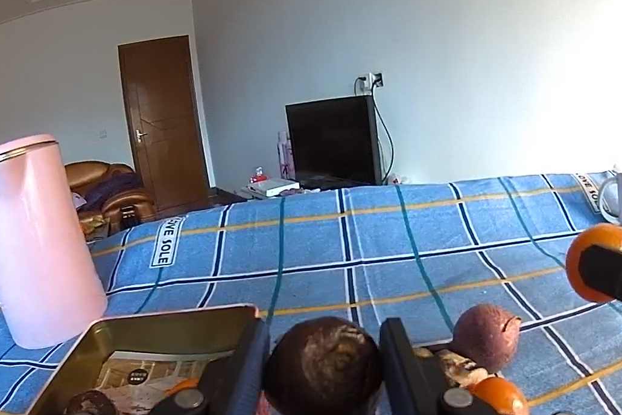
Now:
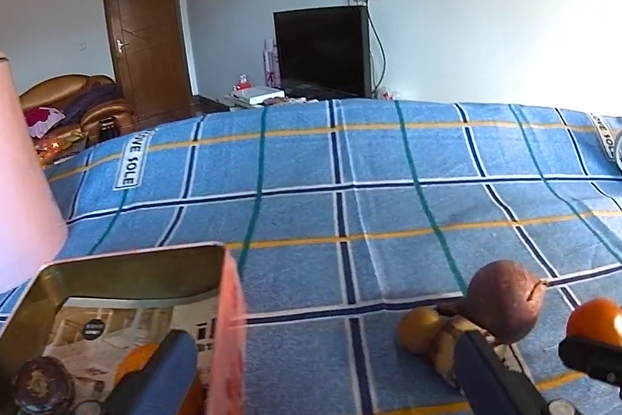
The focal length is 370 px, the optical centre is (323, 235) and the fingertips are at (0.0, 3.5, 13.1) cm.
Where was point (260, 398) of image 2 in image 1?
out of view
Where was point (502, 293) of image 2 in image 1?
[480, 328]
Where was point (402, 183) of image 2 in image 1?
[403, 257]
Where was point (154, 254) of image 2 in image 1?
[194, 314]
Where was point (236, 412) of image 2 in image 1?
out of view
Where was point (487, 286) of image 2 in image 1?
[468, 326]
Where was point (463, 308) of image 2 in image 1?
[452, 347]
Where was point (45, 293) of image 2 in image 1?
[96, 344]
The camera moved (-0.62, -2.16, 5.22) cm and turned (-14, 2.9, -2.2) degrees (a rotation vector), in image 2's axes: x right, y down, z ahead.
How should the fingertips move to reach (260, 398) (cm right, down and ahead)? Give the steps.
Match in image 1: out of view, so can't triangulate
Estimated depth ≈ 17.8 cm
Right of the camera ≈ -3.3 cm
Down from the camera ≈ 8.5 cm
From the fingertips = (right, down, depth) - fingertips = (-3.3, 8.5, 17.8) - (0.0, 3.5, 13.1) = (-3.3, 5.0, 4.7) cm
Between the fingers? no
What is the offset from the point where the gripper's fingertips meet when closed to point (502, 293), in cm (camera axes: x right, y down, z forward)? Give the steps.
Match in image 1: (480, 328)
Lens distortion: too large to triangulate
Estimated depth ≈ 17.3 cm
Right of the camera ≈ 9.3 cm
Down from the camera ≈ 3.0 cm
From the fingertips = (right, down, depth) - fingertips = (9.3, 3.0, 17.3) - (0.0, 3.5, 13.1) = (9.3, -0.5, 4.2) cm
Between the fingers? no
